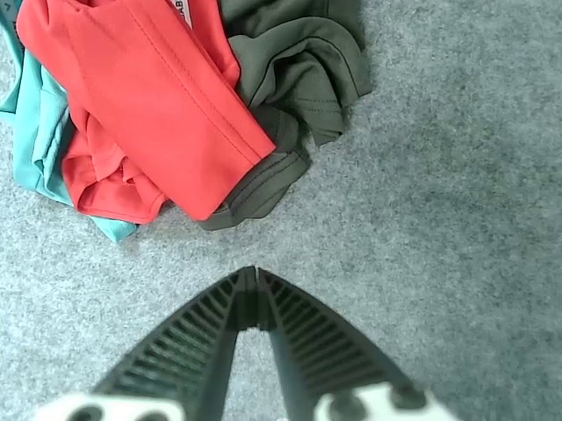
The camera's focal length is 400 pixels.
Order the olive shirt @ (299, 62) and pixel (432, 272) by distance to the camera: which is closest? olive shirt @ (299, 62)
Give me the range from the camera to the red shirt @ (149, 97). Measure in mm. 173
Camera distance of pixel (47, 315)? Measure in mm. 256
